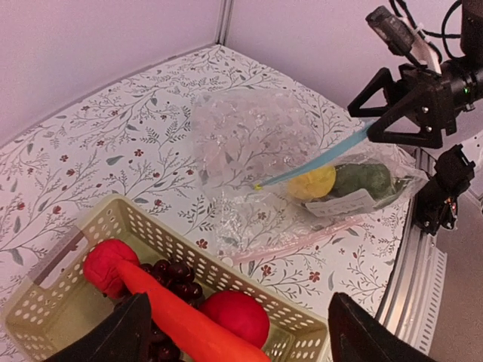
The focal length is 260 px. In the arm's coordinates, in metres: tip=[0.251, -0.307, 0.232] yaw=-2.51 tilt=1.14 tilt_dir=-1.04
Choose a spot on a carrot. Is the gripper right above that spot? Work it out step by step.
Carrot: at (195, 333)
Spot straight below the gripper: (209, 332)
Gap right in the image ≈ -0.013 m
Gap up in the image ≈ -0.002 m
Image right, in the arm's axes = (cos(yaw), sin(yaw)) = (cos(-2.51), sin(-2.51)) = (-0.807, -0.590)
Image up, in the arm's axes = (-sin(yaw), cos(yaw)) = (0.590, -0.807)
Move = gap right · image right + gap up · image up = -0.013 · (-0.807, -0.590) + (-0.002) · (0.590, -0.807) = (0.009, 0.009) m
Goal = tip + move = (0.251, -0.307) + (0.009, 0.009) = (0.260, -0.298) m
Length of the move = √(0.009² + 0.009²) = 0.013 m
Lined up (within 0.02 m)? 0.013 < 0.02, so yes
